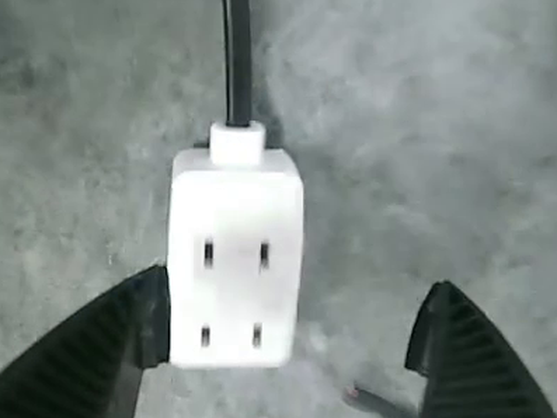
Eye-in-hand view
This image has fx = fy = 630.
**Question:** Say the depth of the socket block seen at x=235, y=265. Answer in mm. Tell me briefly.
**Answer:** Estimated at 133 mm.

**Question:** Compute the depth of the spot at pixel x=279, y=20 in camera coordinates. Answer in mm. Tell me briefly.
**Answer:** About 132 mm.

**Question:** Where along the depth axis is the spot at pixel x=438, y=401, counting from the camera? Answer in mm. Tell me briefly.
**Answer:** 99 mm.

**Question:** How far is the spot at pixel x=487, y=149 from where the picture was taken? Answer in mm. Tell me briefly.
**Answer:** 150 mm from the camera.

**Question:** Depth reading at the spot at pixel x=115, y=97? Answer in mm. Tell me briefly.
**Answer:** I'd say 136 mm.

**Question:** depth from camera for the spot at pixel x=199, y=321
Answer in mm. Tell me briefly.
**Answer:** I'd estimate 137 mm.

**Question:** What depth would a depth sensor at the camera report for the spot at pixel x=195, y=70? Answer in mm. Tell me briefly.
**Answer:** I'd estimate 135 mm.

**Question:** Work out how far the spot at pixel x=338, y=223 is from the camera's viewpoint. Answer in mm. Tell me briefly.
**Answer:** About 154 mm from the camera.

